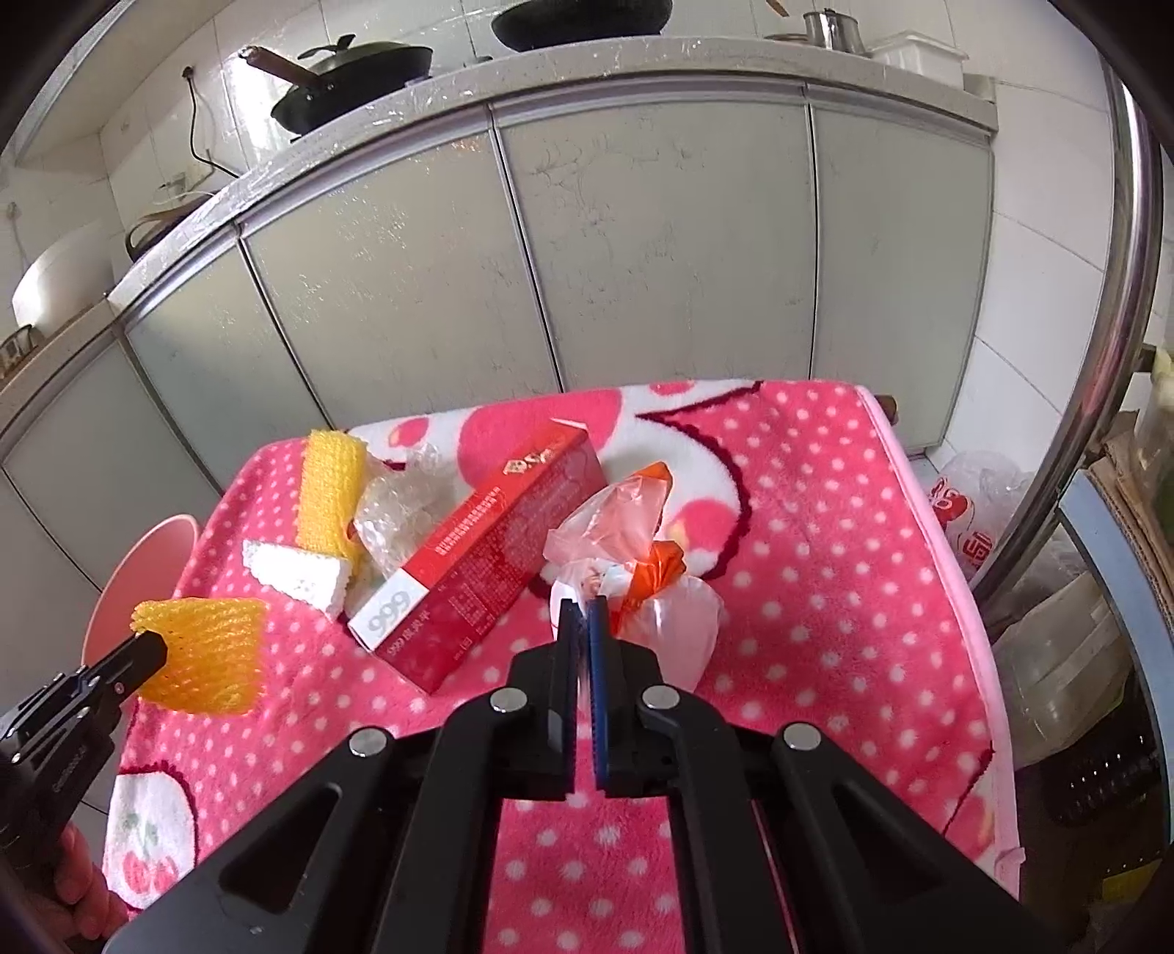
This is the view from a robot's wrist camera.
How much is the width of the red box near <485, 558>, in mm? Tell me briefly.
For the red box near <485, 558>, the width is 48 millimetres.
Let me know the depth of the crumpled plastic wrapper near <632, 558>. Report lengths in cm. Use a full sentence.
The estimated depth of the crumpled plastic wrapper near <632, 558> from the camera is 13.0 centimetres.
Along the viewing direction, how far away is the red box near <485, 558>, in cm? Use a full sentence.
In camera coordinates, the red box near <485, 558> has a depth of 18.2 centimetres.
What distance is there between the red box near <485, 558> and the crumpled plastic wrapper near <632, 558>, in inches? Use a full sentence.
distance from the red box near <485, 558> to the crumpled plastic wrapper near <632, 558> is roughly 3.0 inches
